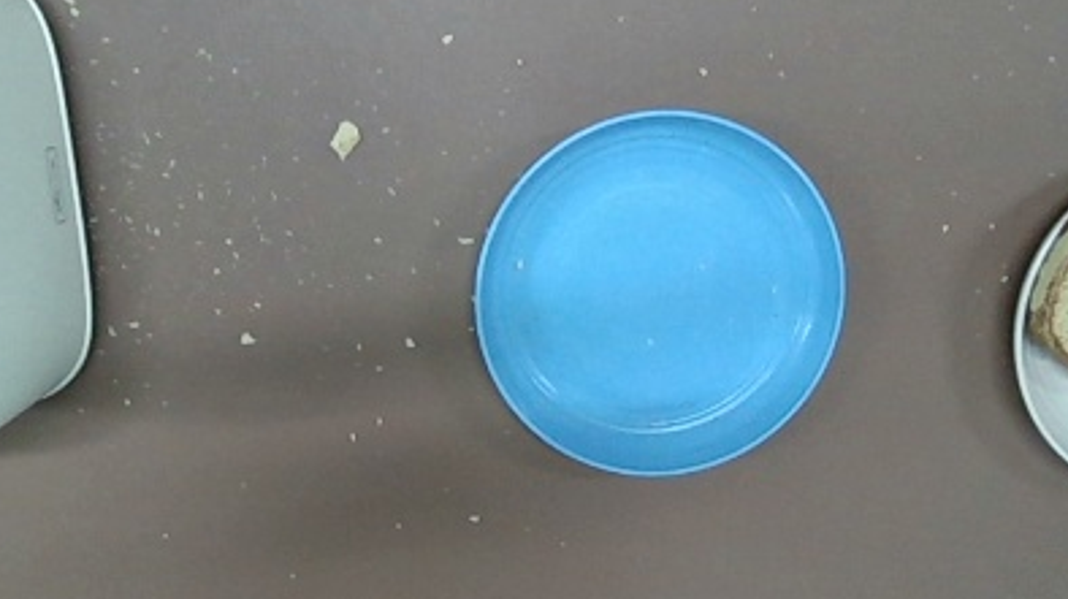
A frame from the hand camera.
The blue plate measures 20.0 centimetres across.
